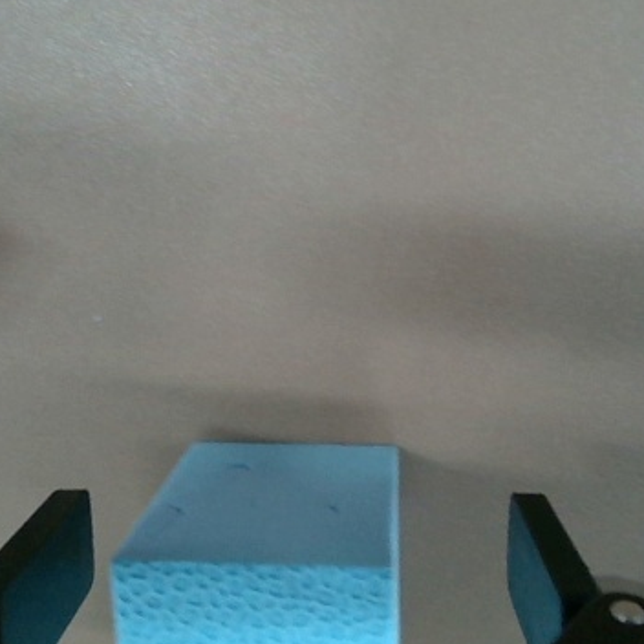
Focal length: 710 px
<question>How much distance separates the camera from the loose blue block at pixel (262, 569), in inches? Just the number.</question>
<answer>5.7</answer>
